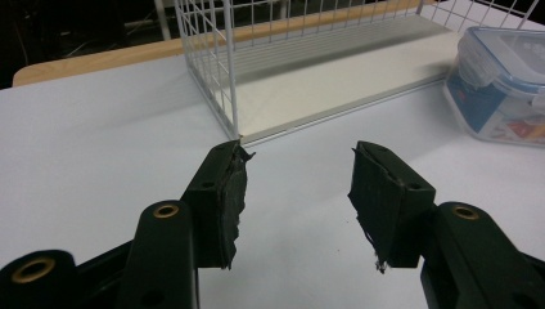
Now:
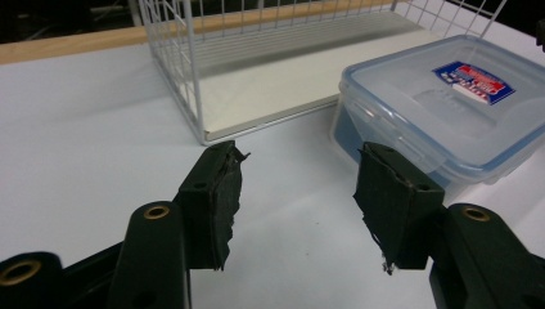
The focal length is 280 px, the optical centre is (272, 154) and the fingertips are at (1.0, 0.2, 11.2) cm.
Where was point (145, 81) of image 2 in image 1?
[180, 90]
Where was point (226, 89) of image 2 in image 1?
[257, 95]
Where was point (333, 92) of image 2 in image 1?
[360, 95]
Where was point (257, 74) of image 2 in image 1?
[286, 80]
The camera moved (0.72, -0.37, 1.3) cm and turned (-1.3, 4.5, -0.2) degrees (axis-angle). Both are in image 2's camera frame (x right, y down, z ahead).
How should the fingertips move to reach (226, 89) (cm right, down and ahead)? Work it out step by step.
In image 1: (257, 95)
Lens distortion: small
With the camera's turn undone = (257, 95) rotated by (1.3, -4.5, 0.2) degrees = (235, 88)
Parallax in x = 235 - 226 = 9 px, too small to triangulate
Depth ≈ 27.7 cm
Right of the camera = (x - centre x) · depth / focal length = (226 - 272) · 27.7 / 280 = -4.6 cm
Down from the camera = (y - centre y) · depth / focal length = (89 - 154) · 27.7 / 280 = -6.4 cm
From the fingertips = (right, down, depth) - fingertips = (-4.6, -6.4, 27.7) - (1.0, 0.2, 11.2) = (-5.6, -6.6, 16.5) cm
Would closing now pinch that exact spot? no
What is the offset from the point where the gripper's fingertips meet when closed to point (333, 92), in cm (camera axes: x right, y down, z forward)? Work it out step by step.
In image 1: (360, 95)
Lens distortion: small
With the camera's turn undone = (360, 95) rotated by (1.3, -4.5, 0.2) degrees = (337, 90)
Parallax in x = 337 - 333 = 4 px, too small to triangulate
Depth ≈ 29.4 cm
Right of the camera = (x - centre x) · depth / focal length = (333 - 272) · 29.4 / 280 = 6.4 cm
Down from the camera = (y - centre y) · depth / focal length = (92 - 154) · 29.4 / 280 = -6.5 cm
From the fingertips = (right, down, depth) - fingertips = (6.4, -6.5, 29.4) - (1.0, 0.2, 11.2) = (5.4, -6.7, 18.2) cm
Would closing now pinch that exact spot? no
